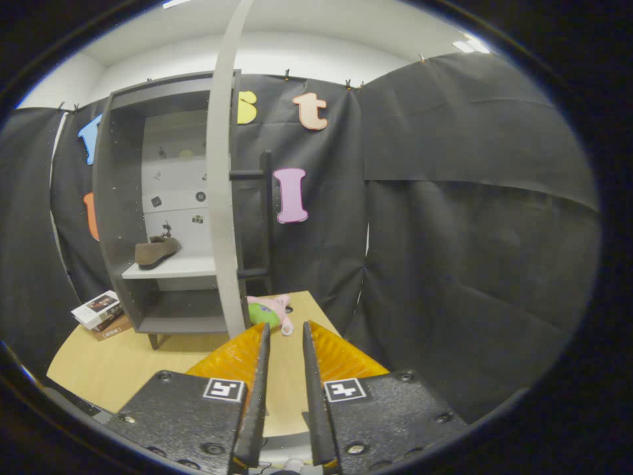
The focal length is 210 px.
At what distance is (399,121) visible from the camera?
754 millimetres

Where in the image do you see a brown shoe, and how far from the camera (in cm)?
[156, 252], 49.0 cm

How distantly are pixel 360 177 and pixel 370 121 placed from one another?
1.204ft

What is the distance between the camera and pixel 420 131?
26.53 inches

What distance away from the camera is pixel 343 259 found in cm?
115.5

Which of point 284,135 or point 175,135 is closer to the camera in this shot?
point 175,135

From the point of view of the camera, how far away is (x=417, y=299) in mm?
839

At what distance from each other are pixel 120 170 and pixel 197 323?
0.618m

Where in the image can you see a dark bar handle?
[266, 218]

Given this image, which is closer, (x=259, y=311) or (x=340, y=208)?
(x=259, y=311)

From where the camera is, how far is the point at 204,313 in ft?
1.918

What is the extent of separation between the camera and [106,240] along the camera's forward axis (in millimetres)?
354

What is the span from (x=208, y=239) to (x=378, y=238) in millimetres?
802

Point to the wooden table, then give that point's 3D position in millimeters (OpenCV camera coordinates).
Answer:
[132,366], at (-563, 490, 344)

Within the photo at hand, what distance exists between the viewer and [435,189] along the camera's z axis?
700 mm

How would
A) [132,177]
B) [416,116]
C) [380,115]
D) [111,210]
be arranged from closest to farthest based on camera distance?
[111,210] < [132,177] < [416,116] < [380,115]

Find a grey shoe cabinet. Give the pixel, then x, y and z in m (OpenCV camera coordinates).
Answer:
[119,218], at (-0.584, -0.072, 0.428)

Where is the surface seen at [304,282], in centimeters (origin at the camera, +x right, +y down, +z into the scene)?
(-6.1, 27.9, 112.2)

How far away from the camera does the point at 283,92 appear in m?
0.855

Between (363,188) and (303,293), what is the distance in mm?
712

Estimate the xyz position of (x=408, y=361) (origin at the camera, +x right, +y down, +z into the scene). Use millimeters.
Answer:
(514, 724, 836)
